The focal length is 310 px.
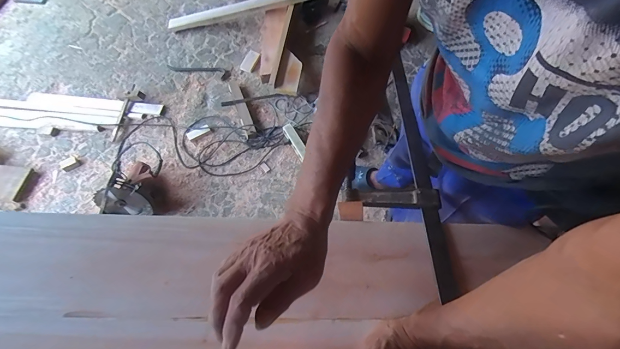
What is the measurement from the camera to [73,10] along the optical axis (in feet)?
5.443

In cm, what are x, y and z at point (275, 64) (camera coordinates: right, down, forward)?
(-16.1, -51.1, 145.9)

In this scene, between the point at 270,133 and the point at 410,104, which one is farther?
the point at 270,133

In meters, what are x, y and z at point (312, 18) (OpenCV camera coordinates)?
(0.013, -0.833, 1.678)

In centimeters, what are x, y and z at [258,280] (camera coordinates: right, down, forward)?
(-4.8, 9.9, 29.1)

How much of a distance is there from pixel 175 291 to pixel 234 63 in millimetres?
1397

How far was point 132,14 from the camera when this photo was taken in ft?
5.703

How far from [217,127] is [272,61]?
41.9cm

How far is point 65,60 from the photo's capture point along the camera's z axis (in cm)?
152.3

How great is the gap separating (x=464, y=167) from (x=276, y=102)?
117.6cm

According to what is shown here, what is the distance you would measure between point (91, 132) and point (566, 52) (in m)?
1.648

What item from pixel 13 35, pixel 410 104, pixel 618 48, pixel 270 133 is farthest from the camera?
pixel 13 35

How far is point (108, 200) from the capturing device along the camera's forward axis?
110.0 centimetres

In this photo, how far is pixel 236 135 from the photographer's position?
4.563ft

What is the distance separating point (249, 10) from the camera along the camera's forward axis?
1.665 m

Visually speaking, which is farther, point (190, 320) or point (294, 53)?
point (294, 53)

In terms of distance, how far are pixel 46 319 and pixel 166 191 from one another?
0.890 metres

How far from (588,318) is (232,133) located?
1.320 meters

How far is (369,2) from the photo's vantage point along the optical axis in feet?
1.053

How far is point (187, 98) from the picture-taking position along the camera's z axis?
4.866 ft

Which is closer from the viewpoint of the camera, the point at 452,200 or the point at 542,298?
the point at 542,298

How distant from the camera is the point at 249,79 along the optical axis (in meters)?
1.541

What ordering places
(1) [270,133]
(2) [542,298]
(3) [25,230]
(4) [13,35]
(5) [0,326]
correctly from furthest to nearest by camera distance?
(4) [13,35] → (1) [270,133] → (3) [25,230] → (5) [0,326] → (2) [542,298]
